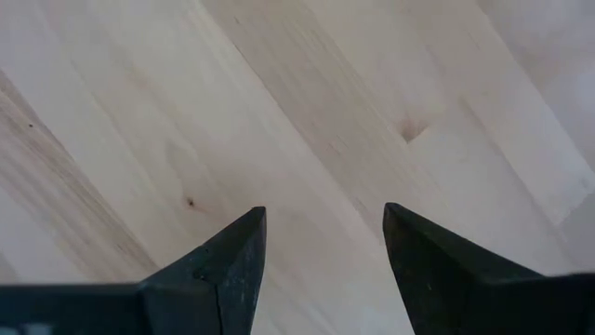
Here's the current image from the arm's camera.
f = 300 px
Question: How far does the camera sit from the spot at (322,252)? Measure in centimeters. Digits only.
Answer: 14.9

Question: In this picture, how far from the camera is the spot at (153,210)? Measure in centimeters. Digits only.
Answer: 13.7

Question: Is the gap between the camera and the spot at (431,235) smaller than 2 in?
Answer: No.

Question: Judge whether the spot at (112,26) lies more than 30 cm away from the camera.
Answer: No.

